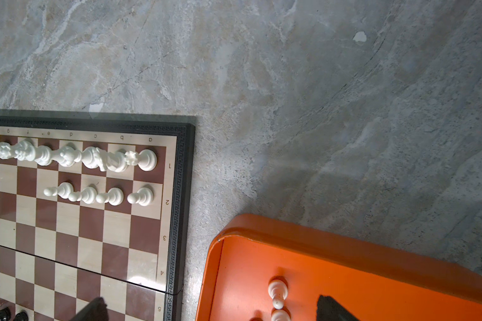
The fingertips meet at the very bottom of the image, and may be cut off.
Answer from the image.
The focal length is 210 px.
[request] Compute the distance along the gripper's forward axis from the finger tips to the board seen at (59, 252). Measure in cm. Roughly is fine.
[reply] 12 centimeters
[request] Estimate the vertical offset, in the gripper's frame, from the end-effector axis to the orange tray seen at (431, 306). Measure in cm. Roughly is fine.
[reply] 5 centimeters down
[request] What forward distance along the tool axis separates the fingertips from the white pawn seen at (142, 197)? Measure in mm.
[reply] 103 millimeters
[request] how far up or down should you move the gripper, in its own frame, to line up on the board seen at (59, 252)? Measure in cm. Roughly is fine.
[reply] 8 centimeters down
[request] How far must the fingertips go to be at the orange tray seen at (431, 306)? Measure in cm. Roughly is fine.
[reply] 17 centimeters
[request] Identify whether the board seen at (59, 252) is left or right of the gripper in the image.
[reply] left
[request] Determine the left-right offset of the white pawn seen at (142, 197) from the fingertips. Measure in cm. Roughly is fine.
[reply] 6 centimeters to the left
